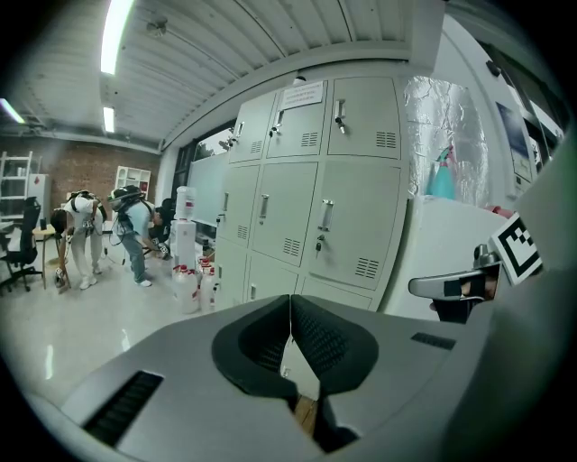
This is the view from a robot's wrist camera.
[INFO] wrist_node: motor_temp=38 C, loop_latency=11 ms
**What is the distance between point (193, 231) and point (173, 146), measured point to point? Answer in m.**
3.46

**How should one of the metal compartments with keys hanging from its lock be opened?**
Turn the key gently to unlock it, then pull the door open by its handle without forcing it.

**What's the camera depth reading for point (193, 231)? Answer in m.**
1.87

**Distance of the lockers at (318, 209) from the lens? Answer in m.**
0.51

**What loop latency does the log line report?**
11 ms

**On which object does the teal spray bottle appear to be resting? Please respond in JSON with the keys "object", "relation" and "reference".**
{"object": "teal spray bottle", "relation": "on", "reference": "white cabinet-like surface"}

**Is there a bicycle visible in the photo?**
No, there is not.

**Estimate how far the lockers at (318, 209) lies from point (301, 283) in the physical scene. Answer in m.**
0.31

